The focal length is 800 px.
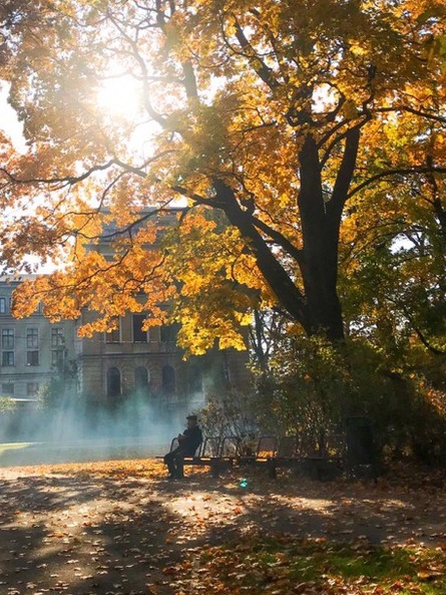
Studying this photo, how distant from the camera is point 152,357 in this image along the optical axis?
7082cm

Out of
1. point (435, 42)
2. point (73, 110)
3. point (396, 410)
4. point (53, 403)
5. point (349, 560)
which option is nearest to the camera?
point (435, 42)

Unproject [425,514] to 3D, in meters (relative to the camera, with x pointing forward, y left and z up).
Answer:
(11.00, -2.73, -2.93)

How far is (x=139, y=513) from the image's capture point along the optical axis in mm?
12532

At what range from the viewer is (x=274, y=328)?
1599 inches

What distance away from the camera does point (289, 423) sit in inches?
657

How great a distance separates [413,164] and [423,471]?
10.9 metres

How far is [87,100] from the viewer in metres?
19.1

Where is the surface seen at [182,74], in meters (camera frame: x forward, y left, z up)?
(20.18, 1.01, 5.59)

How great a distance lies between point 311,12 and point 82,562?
28.2ft

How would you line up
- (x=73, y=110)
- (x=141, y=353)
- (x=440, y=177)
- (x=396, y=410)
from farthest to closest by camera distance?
1. (x=141, y=353)
2. (x=440, y=177)
3. (x=73, y=110)
4. (x=396, y=410)

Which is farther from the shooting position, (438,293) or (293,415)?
(438,293)

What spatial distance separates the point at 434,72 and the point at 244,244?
7.87m

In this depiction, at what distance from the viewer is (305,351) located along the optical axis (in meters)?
16.8

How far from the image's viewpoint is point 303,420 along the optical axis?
16.5 meters

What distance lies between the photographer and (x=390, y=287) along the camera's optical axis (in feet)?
87.5

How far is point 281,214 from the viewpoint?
81.1 feet

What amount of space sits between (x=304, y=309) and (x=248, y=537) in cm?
907

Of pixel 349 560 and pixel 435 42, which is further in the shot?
pixel 349 560

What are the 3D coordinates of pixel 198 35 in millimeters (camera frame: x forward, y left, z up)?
(15179, 458, 4940)

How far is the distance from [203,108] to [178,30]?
1.65 metres

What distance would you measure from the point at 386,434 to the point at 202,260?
9702 mm
